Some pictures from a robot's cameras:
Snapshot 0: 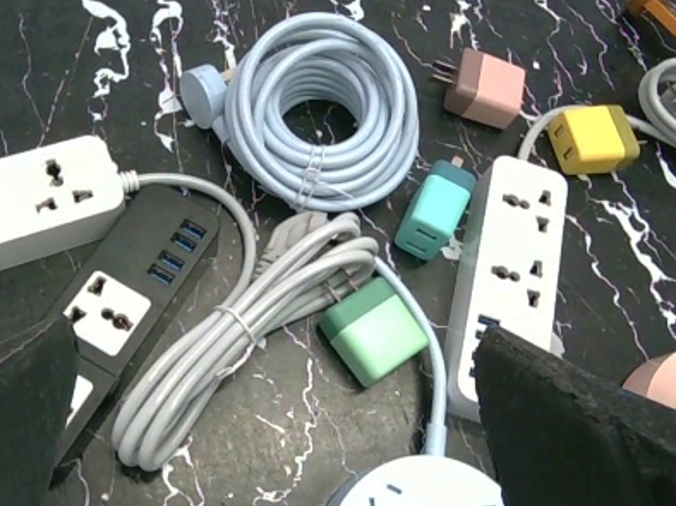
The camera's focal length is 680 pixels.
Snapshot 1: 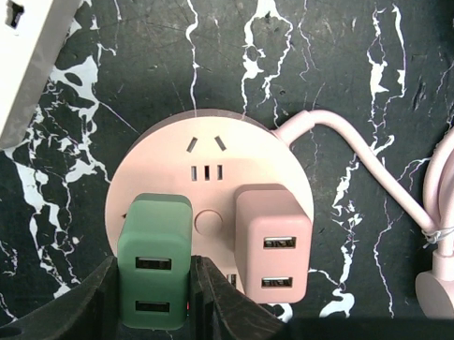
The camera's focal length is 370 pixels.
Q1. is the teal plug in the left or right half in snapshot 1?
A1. Left

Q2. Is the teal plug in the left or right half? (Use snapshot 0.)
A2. Right

